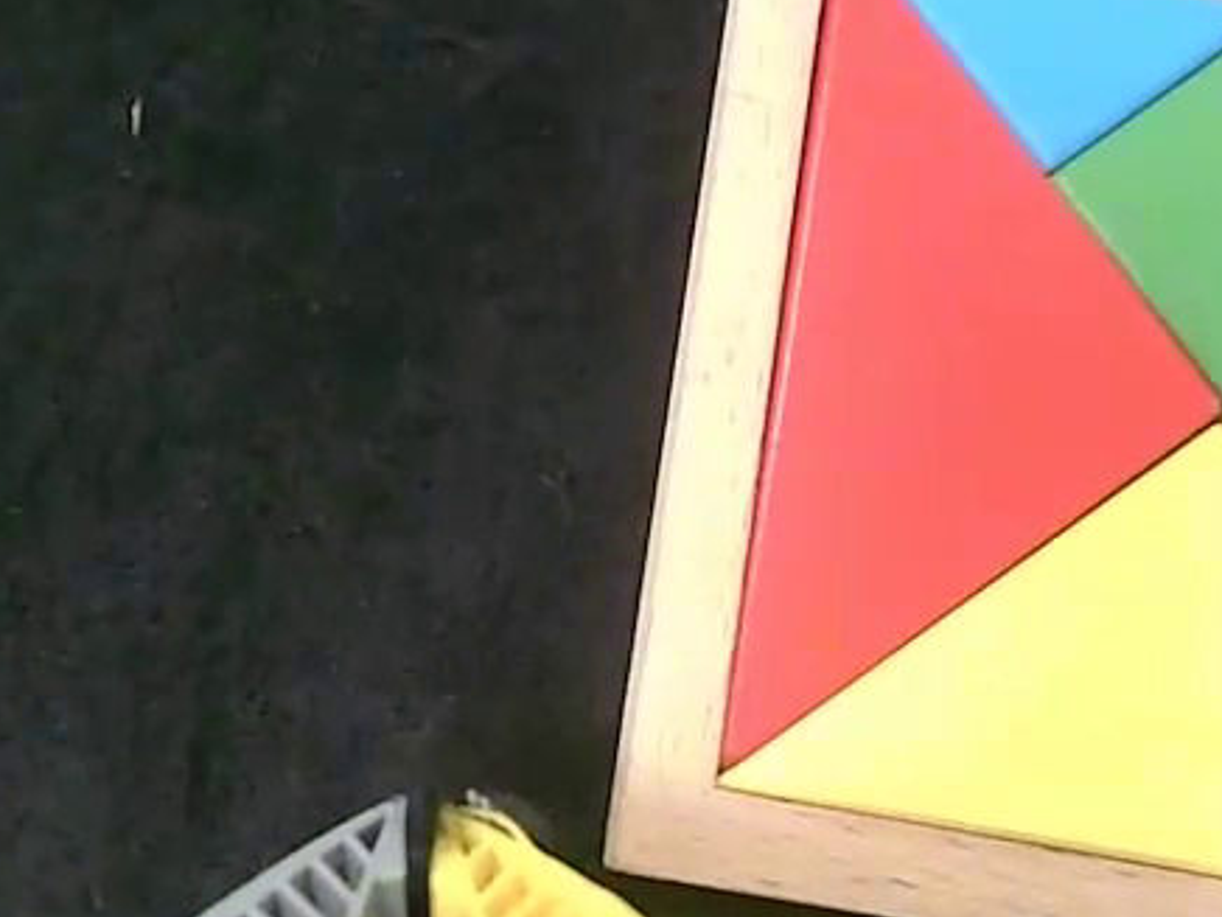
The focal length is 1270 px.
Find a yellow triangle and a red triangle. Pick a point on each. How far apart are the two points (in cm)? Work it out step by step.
Yellow triangle: pixel (1172, 691), depth ≈ 13.5 cm
Red triangle: pixel (979, 377), depth ≈ 13.9 cm
Offset in the image plane ≈ 3.9 cm
Depth offset = 13.9 - 13.5 = 0.4 cm
Distance = √(offset in the image plane² + depth offset²) = √(3.9² + 0.4²) = 3.9 cm
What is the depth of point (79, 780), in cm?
13.5
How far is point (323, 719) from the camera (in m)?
0.137
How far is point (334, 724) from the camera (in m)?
0.137
